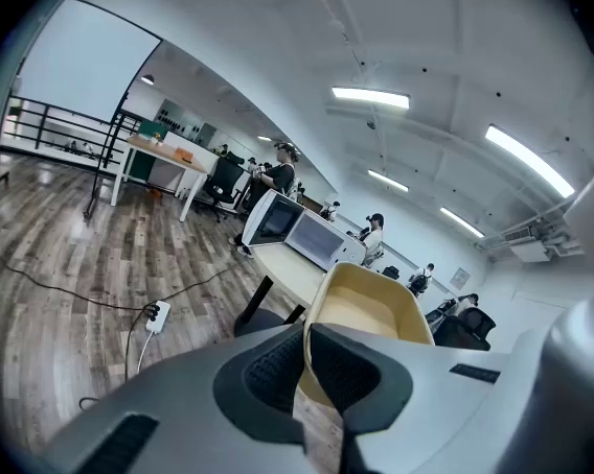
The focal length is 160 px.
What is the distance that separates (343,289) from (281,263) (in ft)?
1.68

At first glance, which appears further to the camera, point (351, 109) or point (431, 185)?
point (431, 185)

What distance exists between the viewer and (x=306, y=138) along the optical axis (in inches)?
136.45

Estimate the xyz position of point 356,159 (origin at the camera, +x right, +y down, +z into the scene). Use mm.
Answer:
(1864, -2522, 4621)

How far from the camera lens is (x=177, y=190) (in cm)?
235.5

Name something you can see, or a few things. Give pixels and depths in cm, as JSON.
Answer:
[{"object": "tub", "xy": [370, 310], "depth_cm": 17.5}]

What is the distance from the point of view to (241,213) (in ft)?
11.34

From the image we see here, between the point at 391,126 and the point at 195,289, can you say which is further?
the point at 391,126

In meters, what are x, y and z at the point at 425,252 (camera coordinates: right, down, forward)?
(3.918, 0.416, 3.995)

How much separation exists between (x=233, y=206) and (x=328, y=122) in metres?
3.14

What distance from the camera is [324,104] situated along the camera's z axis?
3.13m

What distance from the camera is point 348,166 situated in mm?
5153

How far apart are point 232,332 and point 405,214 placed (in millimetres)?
5442

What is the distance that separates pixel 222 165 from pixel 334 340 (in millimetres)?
3157

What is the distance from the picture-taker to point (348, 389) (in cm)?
6.0

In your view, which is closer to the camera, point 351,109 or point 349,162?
point 351,109

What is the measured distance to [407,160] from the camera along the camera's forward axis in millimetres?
3247

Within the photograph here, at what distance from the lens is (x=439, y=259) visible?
147.12 inches
